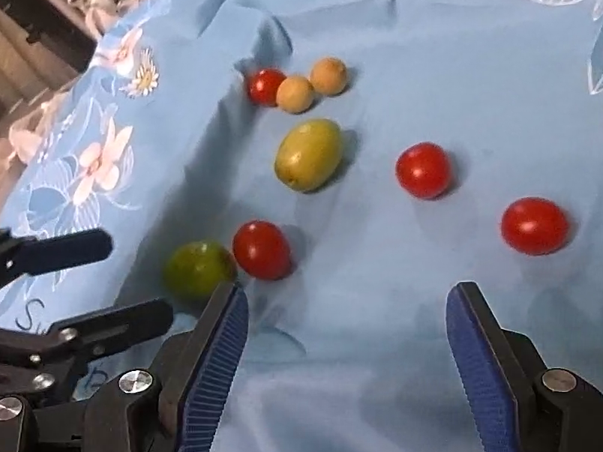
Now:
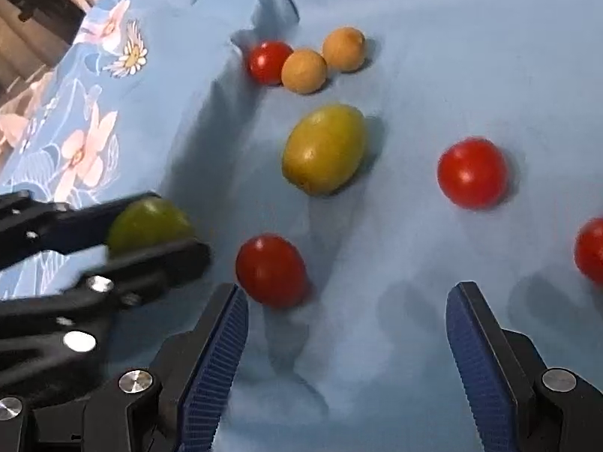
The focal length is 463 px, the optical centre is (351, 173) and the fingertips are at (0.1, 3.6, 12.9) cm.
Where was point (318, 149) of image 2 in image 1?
[303, 153]
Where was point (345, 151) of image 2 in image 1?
[325, 155]
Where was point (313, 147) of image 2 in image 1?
[300, 152]
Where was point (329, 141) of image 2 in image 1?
[312, 147]
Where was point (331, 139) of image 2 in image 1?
[314, 146]
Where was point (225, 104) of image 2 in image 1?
[229, 119]
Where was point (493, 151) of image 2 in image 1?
[441, 153]
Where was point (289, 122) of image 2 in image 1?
[281, 133]
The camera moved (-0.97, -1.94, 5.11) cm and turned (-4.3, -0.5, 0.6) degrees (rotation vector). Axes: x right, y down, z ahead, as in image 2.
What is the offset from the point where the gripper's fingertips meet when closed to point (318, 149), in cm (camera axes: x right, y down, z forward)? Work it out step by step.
Same point in image 1: (303, 153)
Lens distortion: small
Corrected for the turn = (303, 153) rotated by (4.3, 0.5, -0.6) degrees = (306, 119)
Disparity in y = 119 - 149 = -30 px
Pixels from centre = 119 - 173 = -54 px
Depth = (focal length × move down - pixels from centre × move ahead) / disparity = (463 × (-1.94) - (-54) × 5.11) / (-30) = (-898.22 - (-275.94)) / (-30) = -622.28 / (-30) = 20.7 cm
Right of the camera = (x - centre x) × depth / focal length = (318 - 351) × 20.7 / 463 = -1.5 cm
Down from the camera = (y - centre y) × depth / focal length = (149 - 173) × 20.7 / 463 = -1.1 cm
From the fingertips = (right, down, depth) - fingertips = (-1.5, -1.1, 20.7) - (0.1, 3.6, 12.9) = (-1.6, -4.7, 7.8) cm
Is that point where the fingertips would close? no
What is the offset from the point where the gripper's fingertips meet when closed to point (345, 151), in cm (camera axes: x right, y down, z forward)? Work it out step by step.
Same point in image 1: (325, 155)
Lens distortion: small
Corrected for the turn = (325, 155) rotated by (4.3, 0.5, -0.6) degrees = (329, 120)
Disparity in y = 120 - 151 = -31 px
Pixels from centre = 120 - 173 = -53 px
Depth = (focal length × move down - pixels from centre × move ahead) / disparity = (463 × (-1.94) - (-53) × 5.11) / (-31) = (-898.22 - (-270.83)) / (-31) = -627.39 / (-31) = 20.2 cm
Right of the camera = (x - centre x) × depth / focal length = (345 - 351) × 20.2 / 463 = -0.3 cm
Down from the camera = (y - centre y) × depth / focal length = (151 - 173) × 20.2 / 463 = -1.0 cm
From the fingertips = (right, down, depth) - fingertips = (-0.3, -1.0, 20.2) - (0.1, 3.6, 12.9) = (-0.4, -4.6, 7.3) cm
Is that point where the fingertips would close? no
